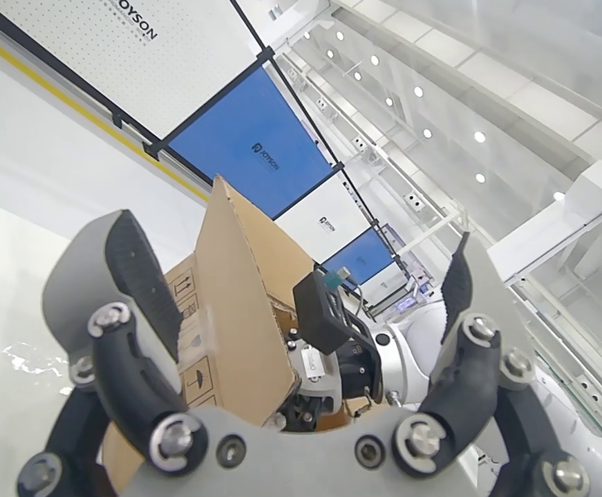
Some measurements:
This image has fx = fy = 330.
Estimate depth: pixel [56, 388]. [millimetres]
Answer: 337 mm
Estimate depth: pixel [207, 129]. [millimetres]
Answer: 2497 mm
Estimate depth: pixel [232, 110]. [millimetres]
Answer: 2467 mm
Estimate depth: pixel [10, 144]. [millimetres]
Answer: 1276 mm
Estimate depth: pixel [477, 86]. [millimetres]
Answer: 6319 mm
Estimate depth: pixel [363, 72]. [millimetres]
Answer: 8336 mm
